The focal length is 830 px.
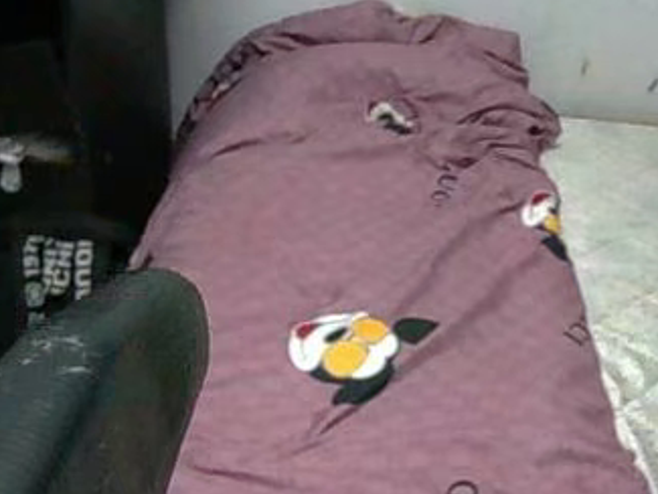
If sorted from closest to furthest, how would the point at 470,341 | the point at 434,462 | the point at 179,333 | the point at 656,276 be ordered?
1. the point at 179,333
2. the point at 434,462
3. the point at 470,341
4. the point at 656,276

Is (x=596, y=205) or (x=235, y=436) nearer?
(x=235, y=436)

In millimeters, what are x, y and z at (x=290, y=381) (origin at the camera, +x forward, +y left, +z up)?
(672, 30, -110)

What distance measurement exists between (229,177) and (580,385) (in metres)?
0.46

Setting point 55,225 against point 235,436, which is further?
point 55,225

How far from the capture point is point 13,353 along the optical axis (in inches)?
3.02

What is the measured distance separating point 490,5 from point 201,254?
2.138ft

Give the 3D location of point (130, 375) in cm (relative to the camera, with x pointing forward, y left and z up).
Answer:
(7.9, 1.8, -1.2)

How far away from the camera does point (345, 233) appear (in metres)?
0.85

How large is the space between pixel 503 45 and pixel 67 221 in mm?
646

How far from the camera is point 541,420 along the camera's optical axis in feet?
2.06

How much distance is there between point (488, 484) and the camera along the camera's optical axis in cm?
57.0

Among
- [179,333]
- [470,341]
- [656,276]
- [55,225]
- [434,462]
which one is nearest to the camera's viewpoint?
[179,333]

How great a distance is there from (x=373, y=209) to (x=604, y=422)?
356 mm

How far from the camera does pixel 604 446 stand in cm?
60.9

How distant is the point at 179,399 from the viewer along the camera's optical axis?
0.10 m

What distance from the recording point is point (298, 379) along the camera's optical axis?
672 millimetres

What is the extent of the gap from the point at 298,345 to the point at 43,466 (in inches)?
25.57

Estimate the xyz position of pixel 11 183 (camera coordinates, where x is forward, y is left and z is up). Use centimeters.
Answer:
(104.0, 38.3, 7.6)

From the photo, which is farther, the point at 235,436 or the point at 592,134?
the point at 592,134

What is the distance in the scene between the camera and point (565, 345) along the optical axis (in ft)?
2.36

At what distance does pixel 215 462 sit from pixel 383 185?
42.9cm

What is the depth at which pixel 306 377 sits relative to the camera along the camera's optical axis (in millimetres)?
675
